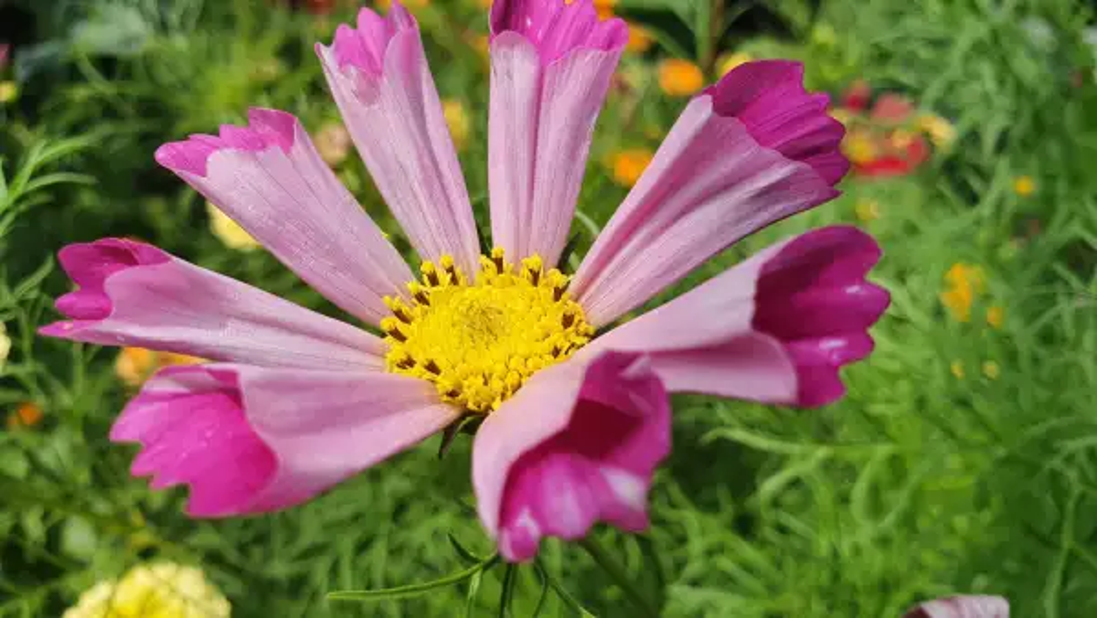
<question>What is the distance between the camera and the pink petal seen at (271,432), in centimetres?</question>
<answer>13.0 centimetres</answer>
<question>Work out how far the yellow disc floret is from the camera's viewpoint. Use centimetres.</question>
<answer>16.2 centimetres</answer>
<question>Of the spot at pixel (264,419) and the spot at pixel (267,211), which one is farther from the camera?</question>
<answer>the spot at pixel (267,211)</answer>
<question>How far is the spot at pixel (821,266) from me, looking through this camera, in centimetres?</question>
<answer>13.5 centimetres</answer>
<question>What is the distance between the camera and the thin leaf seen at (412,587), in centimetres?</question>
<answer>14.7 centimetres</answer>
